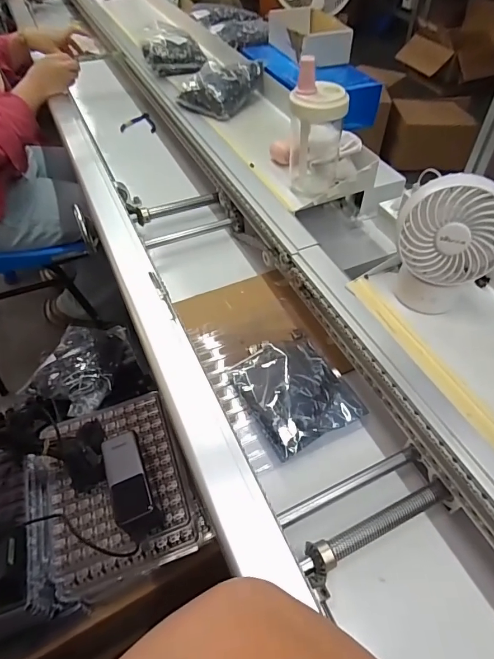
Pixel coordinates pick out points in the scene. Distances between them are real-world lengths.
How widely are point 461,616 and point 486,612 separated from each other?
0.080ft

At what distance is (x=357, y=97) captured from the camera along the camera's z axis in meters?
0.818

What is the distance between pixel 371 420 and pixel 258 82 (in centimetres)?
73.9

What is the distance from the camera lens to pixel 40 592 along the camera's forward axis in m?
0.515

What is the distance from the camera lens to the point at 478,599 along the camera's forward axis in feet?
1.285

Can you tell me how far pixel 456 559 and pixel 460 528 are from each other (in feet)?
0.100

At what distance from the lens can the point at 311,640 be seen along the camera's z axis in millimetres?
234

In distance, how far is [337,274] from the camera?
53.8 cm

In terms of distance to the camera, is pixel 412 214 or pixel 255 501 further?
pixel 412 214

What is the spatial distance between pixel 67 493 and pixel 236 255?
465 mm

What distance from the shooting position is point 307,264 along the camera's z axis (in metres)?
0.557

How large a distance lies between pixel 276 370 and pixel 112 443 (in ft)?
0.882

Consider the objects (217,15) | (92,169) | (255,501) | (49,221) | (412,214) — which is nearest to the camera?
(255,501)

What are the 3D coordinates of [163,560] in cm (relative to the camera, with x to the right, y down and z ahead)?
(-11.7, 32.4, 57.4)

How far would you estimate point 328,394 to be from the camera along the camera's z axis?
52.7cm

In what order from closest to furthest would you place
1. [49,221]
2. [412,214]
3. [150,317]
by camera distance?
[412,214]
[150,317]
[49,221]

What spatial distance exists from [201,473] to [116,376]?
465mm

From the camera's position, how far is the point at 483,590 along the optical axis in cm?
39.3

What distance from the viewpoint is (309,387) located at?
538mm

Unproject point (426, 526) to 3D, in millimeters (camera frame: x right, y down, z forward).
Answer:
(198, 218, 438)

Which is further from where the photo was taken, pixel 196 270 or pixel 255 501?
pixel 196 270

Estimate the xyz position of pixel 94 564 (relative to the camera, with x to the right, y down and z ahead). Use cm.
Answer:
(-20.3, 31.4, 55.2)

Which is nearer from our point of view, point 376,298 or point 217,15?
point 376,298
